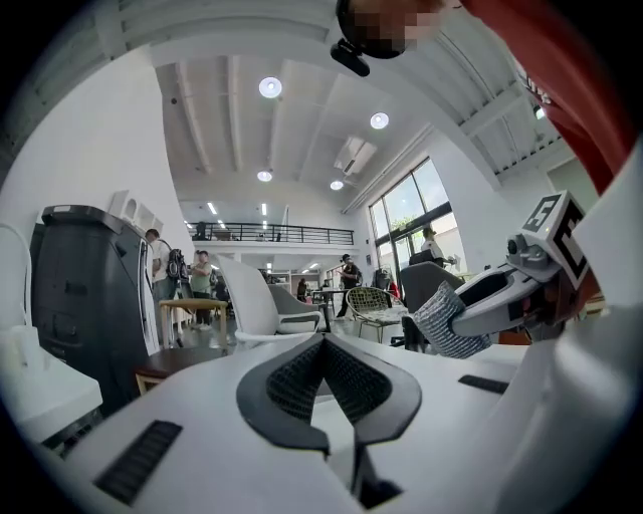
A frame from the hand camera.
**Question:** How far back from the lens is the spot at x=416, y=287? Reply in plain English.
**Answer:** The camera is 0.77m from the spot at x=416, y=287.

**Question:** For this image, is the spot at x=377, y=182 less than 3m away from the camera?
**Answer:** No.

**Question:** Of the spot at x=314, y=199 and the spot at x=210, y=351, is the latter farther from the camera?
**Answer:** No.

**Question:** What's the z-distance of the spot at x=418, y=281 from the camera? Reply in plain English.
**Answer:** Roughly 0.74m.

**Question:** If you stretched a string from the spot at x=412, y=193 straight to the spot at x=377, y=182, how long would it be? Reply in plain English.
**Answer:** Best guess: 1.38m.

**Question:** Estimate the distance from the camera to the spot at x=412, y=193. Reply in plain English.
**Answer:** 4.41m, roughly.

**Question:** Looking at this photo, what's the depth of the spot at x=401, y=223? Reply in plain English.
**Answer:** It's about 5.00m away.

